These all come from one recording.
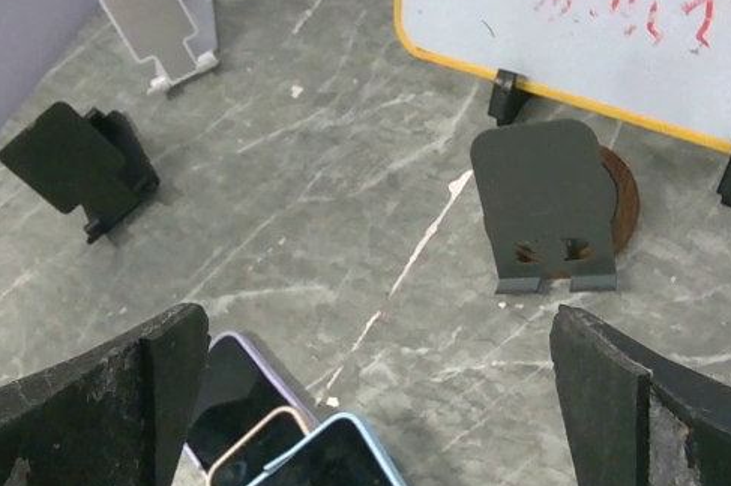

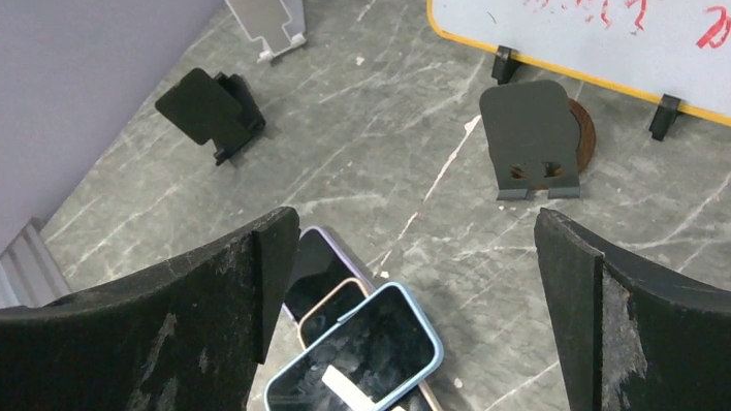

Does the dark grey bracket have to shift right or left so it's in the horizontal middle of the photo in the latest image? left
